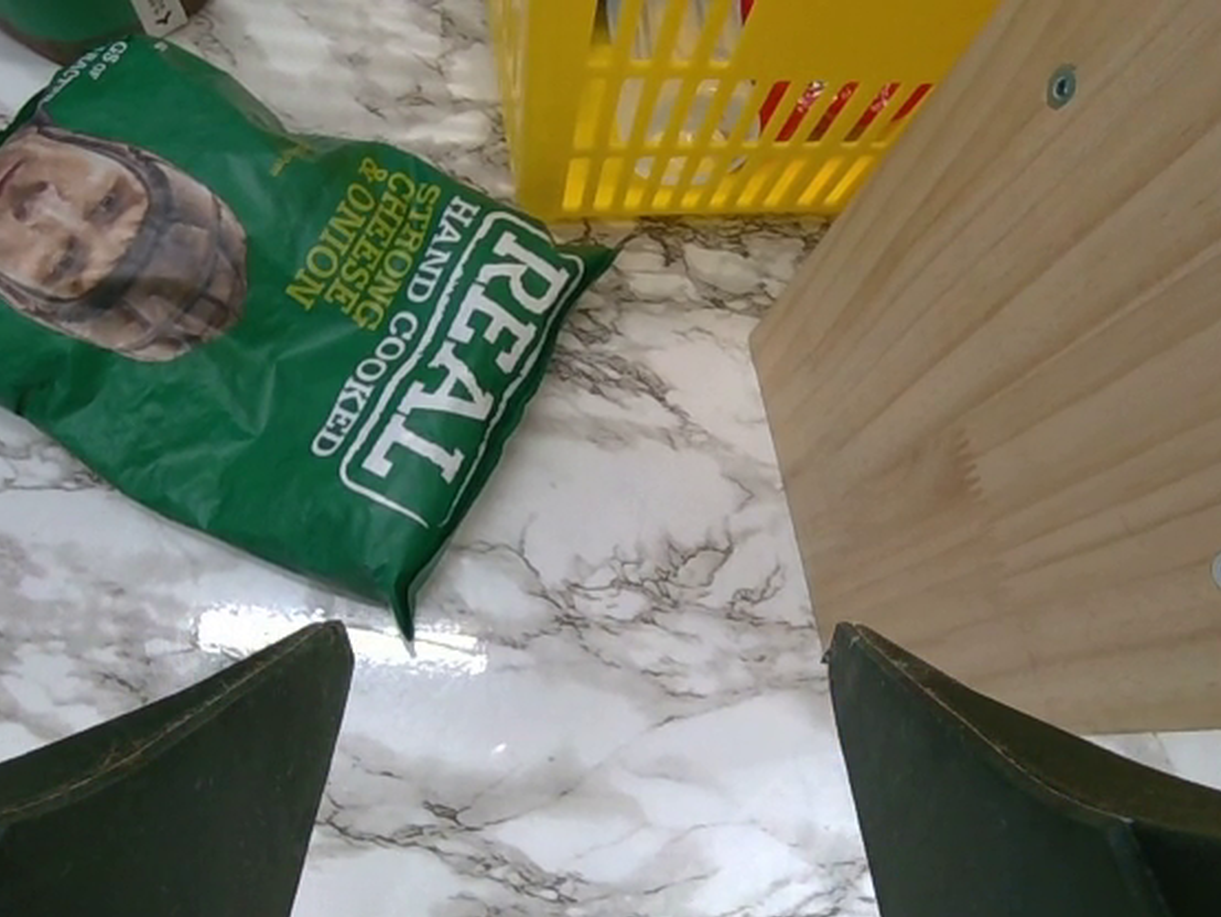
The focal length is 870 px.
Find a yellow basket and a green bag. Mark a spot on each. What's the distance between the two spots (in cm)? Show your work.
Yellow basket: pixel (761, 104), depth ≈ 33.7 cm
Green bag: pixel (281, 331), depth ≈ 33.8 cm
Gap in the image plane ≈ 20.9 cm
Depth gap = 33.8 - 33.7 = 0.1 cm
Total distance = √(gap in the image plane² + depth gap²) = √(20.9² + 0.1²) = 20.9 cm
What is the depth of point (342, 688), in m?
0.151
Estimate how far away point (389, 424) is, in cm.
32.9
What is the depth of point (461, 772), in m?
0.344
